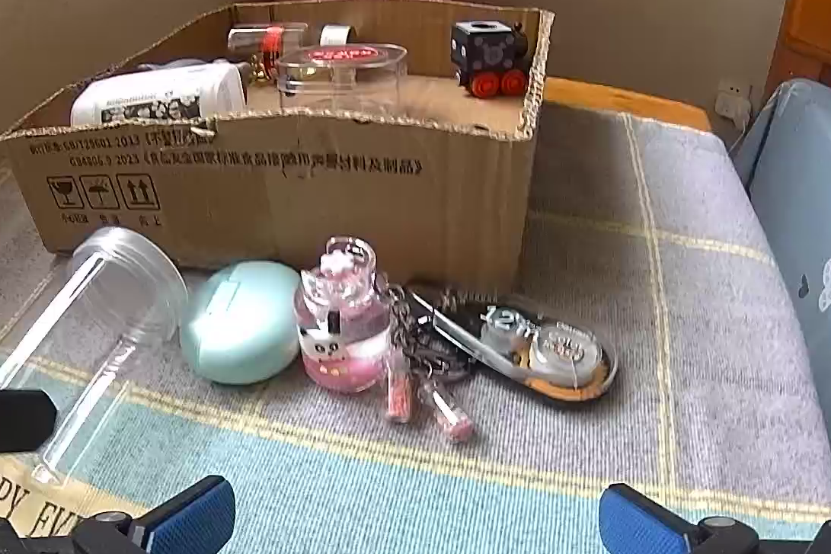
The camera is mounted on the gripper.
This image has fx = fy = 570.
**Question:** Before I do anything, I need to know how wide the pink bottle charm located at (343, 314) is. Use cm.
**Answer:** Probably around 3.2 cm.

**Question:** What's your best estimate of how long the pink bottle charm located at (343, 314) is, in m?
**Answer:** Somewhere around 0.054 m.

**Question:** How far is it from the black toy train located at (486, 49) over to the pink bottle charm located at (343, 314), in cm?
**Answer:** 24.9 cm or so.

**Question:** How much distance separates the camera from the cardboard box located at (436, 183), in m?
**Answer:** Its depth is about 0.195 m.

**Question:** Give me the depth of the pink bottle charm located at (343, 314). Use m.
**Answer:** Roughly 0.182 m.

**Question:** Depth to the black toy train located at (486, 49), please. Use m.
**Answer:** Maybe 0.332 m.

